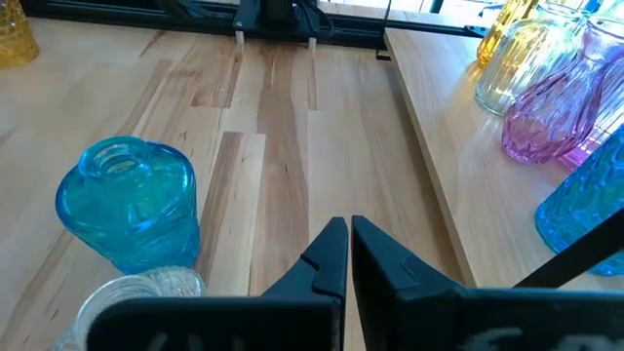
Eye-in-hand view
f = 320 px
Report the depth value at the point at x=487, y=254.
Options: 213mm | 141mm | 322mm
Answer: 213mm
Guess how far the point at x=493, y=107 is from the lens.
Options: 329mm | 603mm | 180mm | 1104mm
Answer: 329mm
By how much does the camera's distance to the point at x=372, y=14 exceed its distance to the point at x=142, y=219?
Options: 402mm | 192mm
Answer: 402mm
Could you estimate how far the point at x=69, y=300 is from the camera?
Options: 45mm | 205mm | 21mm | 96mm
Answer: 205mm
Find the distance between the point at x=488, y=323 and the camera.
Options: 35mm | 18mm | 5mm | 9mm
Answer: 35mm
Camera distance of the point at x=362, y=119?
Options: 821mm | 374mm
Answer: 374mm
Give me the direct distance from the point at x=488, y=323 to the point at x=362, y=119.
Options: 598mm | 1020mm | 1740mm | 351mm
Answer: 351mm
